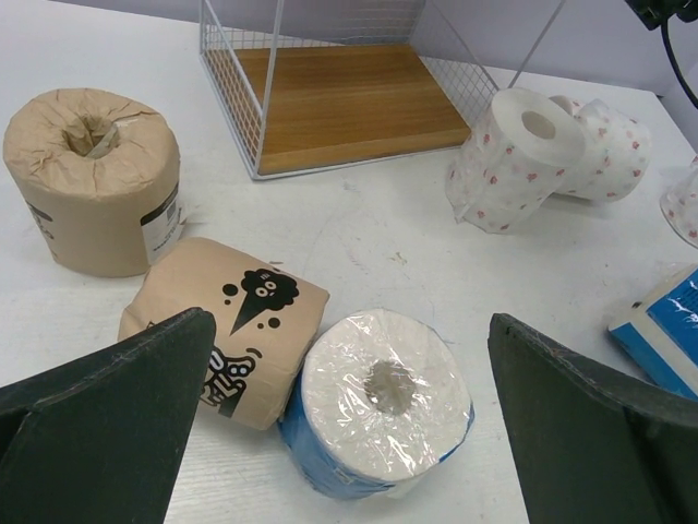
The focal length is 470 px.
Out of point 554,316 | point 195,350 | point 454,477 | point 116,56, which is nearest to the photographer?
point 195,350

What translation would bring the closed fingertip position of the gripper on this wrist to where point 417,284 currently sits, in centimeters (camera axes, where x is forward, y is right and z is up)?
(32.4, 6.9, -0.4)

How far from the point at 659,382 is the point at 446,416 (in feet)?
0.964

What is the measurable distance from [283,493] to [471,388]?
0.189 meters

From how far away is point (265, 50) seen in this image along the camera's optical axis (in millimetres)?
586

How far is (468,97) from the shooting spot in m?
0.667

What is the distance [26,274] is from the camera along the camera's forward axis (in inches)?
15.01

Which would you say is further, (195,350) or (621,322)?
(621,322)

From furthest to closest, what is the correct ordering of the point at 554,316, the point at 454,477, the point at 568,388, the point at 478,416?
1. the point at 554,316
2. the point at 478,416
3. the point at 454,477
4. the point at 568,388

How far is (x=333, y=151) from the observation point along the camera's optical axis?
52.5 centimetres

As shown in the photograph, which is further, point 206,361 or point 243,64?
point 243,64

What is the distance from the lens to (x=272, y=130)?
1.692 ft

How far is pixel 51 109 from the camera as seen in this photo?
33.2 centimetres

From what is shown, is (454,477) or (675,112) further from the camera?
(675,112)

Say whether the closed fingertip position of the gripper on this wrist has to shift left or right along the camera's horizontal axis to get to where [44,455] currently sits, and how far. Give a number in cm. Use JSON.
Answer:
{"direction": "left", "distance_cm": 4.7}

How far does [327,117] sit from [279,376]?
35.0 cm

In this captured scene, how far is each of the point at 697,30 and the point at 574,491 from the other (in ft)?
3.042

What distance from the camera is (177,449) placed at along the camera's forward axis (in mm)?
124

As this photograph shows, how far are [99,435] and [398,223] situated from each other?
439 mm

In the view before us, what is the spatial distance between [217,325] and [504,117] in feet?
1.128

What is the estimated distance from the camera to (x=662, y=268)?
0.581 m

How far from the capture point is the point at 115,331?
37.5 centimetres

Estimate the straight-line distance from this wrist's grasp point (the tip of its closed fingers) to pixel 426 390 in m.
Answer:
0.172

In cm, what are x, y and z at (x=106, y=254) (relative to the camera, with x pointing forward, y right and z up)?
(36.7, -18.6, 0.5)

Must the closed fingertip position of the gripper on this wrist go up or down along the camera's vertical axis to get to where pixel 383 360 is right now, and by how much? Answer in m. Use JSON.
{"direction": "down", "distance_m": 0.045}

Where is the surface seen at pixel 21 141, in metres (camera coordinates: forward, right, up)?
(0.310, -0.212, 0.078)

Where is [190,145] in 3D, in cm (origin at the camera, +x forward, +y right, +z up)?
(49.2, -16.3, 11.9)
